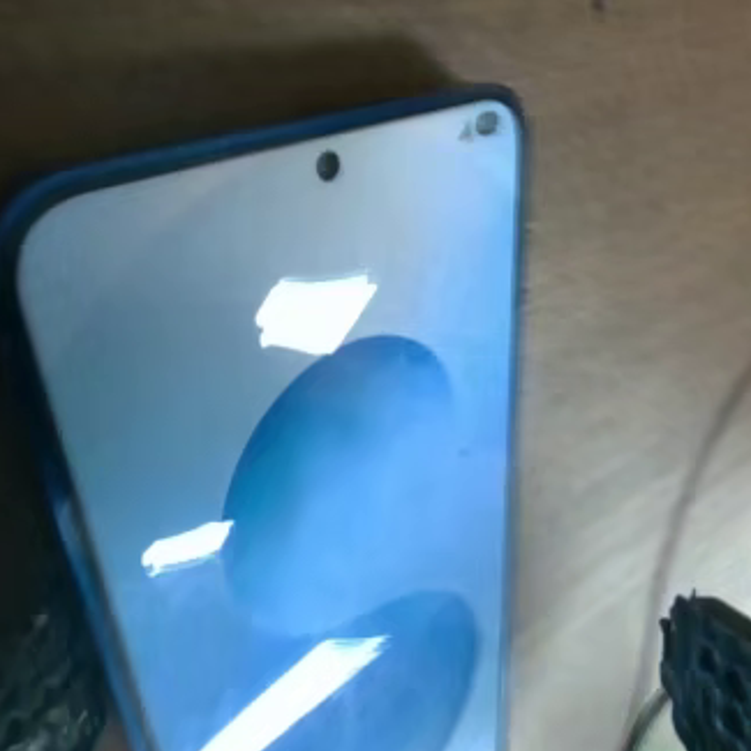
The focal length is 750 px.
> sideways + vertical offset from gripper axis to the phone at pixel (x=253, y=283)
1.6 centimeters to the left, 4.2 centimeters up
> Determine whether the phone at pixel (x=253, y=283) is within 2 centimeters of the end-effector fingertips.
No
